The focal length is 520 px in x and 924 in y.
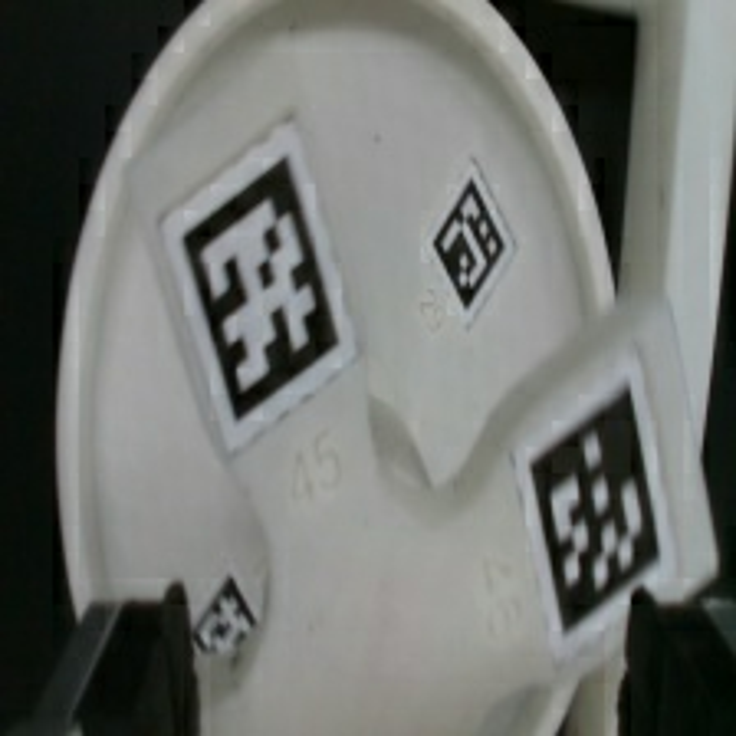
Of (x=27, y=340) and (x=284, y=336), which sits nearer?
(x=284, y=336)

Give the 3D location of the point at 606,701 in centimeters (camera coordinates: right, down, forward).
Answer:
(8.7, 7.1, 19.5)

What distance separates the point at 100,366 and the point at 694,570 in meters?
0.187

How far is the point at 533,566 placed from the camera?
0.096 meters

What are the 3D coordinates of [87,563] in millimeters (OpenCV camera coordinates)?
(-104, 41, 189)

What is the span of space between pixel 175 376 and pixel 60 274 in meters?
0.047

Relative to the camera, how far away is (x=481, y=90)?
0.194 metres

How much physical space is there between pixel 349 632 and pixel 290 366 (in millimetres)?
29

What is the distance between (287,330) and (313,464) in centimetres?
1.4

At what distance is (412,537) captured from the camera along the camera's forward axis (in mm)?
94

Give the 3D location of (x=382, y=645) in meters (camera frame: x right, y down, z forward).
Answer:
(0.002, 0.029, 0.095)

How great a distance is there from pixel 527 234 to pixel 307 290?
0.135 m

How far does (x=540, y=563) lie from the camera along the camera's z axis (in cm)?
9.6

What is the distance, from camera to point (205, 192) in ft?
0.286

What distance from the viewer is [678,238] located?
0.181m

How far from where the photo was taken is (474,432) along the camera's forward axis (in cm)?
20.6

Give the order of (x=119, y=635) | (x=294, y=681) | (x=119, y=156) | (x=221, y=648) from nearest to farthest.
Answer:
(x=119, y=635)
(x=294, y=681)
(x=119, y=156)
(x=221, y=648)

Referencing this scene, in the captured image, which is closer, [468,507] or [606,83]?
[468,507]

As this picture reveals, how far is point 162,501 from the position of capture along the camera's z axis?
0.647ft

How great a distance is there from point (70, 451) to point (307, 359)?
0.447 feet

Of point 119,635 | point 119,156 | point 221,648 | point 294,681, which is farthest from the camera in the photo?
point 221,648

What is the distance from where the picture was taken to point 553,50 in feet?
0.657
